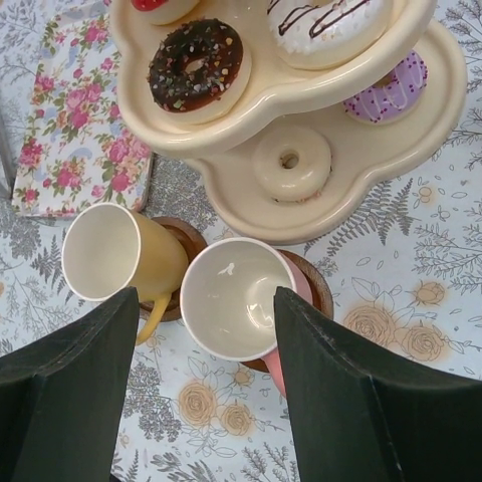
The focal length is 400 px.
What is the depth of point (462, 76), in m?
0.315
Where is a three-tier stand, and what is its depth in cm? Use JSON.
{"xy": [285, 99], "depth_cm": 22.8}
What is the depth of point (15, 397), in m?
0.057
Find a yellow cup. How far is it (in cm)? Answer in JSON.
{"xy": [115, 250], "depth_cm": 36.7}
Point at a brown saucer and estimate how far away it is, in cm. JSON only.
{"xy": [185, 233], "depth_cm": 40.0}
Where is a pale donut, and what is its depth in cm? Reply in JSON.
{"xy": [323, 35], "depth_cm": 20.6}
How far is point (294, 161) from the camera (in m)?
0.362
